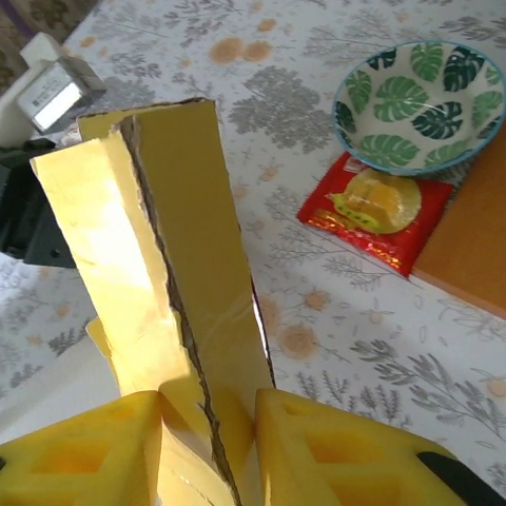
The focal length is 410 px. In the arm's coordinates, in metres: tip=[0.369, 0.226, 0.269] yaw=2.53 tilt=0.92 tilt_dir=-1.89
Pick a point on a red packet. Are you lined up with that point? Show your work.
Red packet: at (384, 213)
Spot straight below the gripper: (208, 409)
Error right in the image ≈ 0.069 m
Error up in the image ≈ 0.161 m
Image right, in the arm's axes = (cos(yaw), sin(yaw)) = (cos(2.53), sin(2.53)) = (-0.819, 0.574)
Image up, in the arm's axes = (-sin(yaw), cos(yaw)) = (-0.574, -0.819)
Move = error right × image right + error up × image up = 0.069 × (-0.819, 0.574) + 0.161 × (-0.574, -0.819) = (-0.149, -0.092) m
Goal = tip + move = (0.369, 0.226) + (-0.149, -0.092) = (0.220, 0.134) m
Distance to move = √((-0.149)² + (-0.092)²) = 0.175 m
Lined up (within 0.02 m)? 0.175 ≥ 0.02, so no
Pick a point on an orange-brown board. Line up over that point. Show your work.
Orange-brown board: at (480, 255)
Spot straight below the gripper: (208, 409)
Error right in the image ≈ 0.126 m
Error up in the image ≈ 0.113 m
Image right, in the arm's axes = (cos(yaw), sin(yaw)) = (cos(2.53), sin(2.53)) = (-0.819, 0.574)
Image up, in the arm's axes = (-sin(yaw), cos(yaw)) = (-0.574, -0.819)
Move = error right × image right + error up × image up = 0.126 × (-0.819, 0.574) + 0.113 × (-0.574, -0.819) = (-0.168, -0.020) m
Goal = tip + move = (0.369, 0.226) + (-0.168, -0.020) = (0.201, 0.206) m
Distance to move = √((-0.168)² + (-0.020)²) = 0.169 m
Lined up already (within 0.02 m)? 0.169 ≥ 0.02, so no
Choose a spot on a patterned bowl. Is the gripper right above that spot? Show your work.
Patterned bowl: at (426, 102)
Spot straight below the gripper: (208, 409)
Error right in the image ≈ 0.122 m
Error up in the image ≈ 0.259 m
Image right, in the arm's axes = (cos(yaw), sin(yaw)) = (cos(2.53), sin(2.53)) = (-0.819, 0.574)
Image up, in the arm's axes = (-sin(yaw), cos(yaw)) = (-0.574, -0.819)
Move = error right × image right + error up × image up = 0.122 × (-0.819, 0.574) + 0.259 × (-0.574, -0.819) = (-0.249, -0.142) m
Goal = tip + move = (0.369, 0.226) + (-0.249, -0.142) = (0.120, 0.084) m
Distance to move = √((-0.249)² + (-0.142)²) = 0.287 m
Lined up (within 0.02 m)? 0.287 ≥ 0.02, so no
